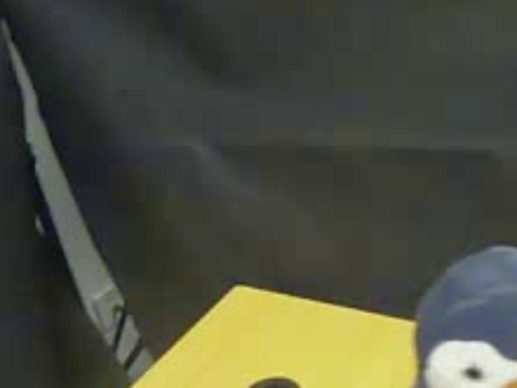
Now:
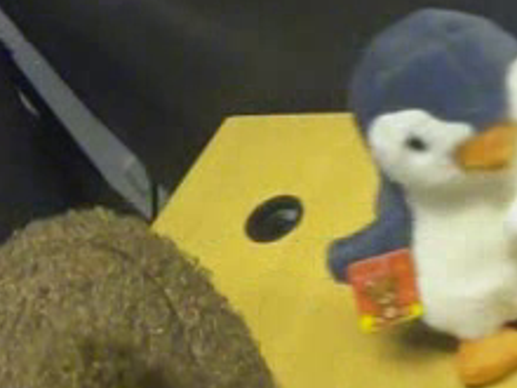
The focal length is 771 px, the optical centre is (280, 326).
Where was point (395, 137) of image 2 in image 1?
[455, 364]
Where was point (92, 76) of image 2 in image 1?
[110, 201]
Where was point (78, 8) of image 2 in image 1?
[122, 133]
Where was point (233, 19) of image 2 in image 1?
[272, 185]
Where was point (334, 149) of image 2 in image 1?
[340, 334]
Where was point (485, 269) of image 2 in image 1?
out of view
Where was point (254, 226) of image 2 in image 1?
out of view
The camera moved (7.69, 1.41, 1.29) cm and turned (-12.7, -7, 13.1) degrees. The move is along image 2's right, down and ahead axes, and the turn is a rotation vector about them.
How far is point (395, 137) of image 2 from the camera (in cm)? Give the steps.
In image 1: (455, 364)
Lens distortion: too large to triangulate
Depth: about 35.7 cm
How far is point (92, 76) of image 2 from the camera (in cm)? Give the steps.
In image 1: (110, 201)
Lens distortion: too large to triangulate
Depth: about 92.7 cm
